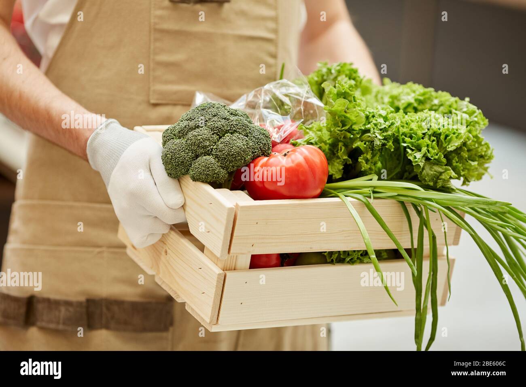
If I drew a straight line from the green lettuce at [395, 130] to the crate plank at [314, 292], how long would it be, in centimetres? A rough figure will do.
23 cm
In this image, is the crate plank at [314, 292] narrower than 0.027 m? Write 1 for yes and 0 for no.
0
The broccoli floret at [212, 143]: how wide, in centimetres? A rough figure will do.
13 cm
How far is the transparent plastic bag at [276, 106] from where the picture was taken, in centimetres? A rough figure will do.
114 cm
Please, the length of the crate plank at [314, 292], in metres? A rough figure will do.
0.27 m
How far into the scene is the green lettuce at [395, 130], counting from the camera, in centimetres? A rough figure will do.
103 cm
